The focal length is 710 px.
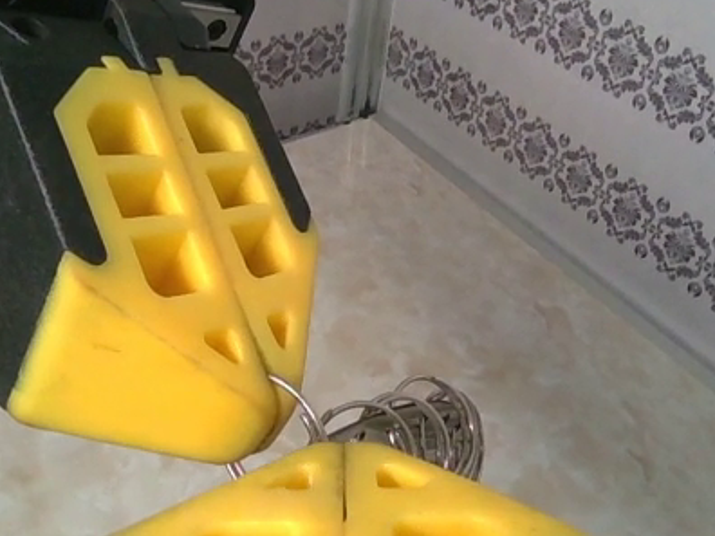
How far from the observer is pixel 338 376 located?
60.0 cm

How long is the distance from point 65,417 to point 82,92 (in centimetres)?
5.1

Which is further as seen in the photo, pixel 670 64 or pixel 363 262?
pixel 363 262

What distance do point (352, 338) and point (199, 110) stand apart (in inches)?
20.18

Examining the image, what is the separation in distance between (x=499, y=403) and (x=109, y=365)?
0.523m

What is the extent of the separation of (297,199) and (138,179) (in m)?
0.033

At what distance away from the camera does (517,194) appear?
796 millimetres

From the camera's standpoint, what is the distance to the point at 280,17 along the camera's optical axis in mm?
814

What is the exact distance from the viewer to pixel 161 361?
10.3 cm

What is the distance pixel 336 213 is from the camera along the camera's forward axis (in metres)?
0.754

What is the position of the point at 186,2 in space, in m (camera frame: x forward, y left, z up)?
(0.158, 0.039, 0.061)

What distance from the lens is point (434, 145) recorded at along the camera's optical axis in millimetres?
877

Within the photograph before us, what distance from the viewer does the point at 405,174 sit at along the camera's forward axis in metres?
0.820

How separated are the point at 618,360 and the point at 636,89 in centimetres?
24.3

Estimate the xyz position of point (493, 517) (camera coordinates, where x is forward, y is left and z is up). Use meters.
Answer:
(0.073, -0.014, -0.025)

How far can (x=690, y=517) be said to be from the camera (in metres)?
0.536

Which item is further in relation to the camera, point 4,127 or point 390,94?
point 390,94

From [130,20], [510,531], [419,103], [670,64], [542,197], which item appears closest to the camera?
[510,531]

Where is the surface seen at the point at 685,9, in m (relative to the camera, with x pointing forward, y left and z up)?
(0.571, -0.270, 0.212)

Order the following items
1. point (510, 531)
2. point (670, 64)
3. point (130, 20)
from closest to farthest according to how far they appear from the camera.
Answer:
1. point (510, 531)
2. point (130, 20)
3. point (670, 64)

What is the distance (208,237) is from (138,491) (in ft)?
1.456

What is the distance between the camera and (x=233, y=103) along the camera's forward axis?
133 millimetres
